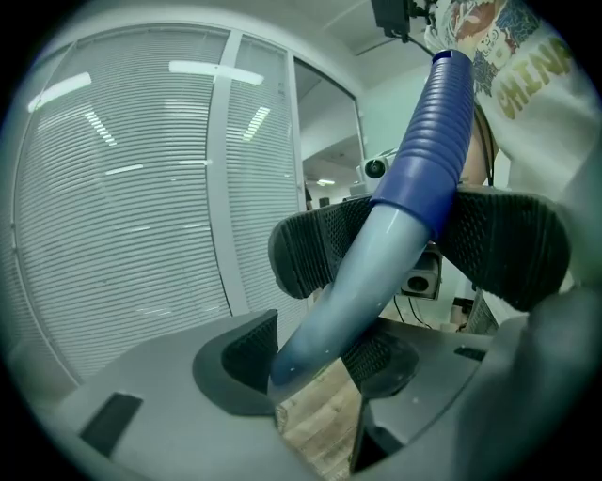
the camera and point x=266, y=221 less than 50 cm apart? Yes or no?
no
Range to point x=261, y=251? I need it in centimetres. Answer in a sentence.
The distance between the lens and point x=261, y=251 is 77.7 cm.
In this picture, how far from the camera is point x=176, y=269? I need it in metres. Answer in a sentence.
Point x=176, y=269 sits 0.504 m from the camera.
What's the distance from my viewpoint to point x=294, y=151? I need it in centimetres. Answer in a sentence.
The camera sees point x=294, y=151 at a depth of 85.5 cm.
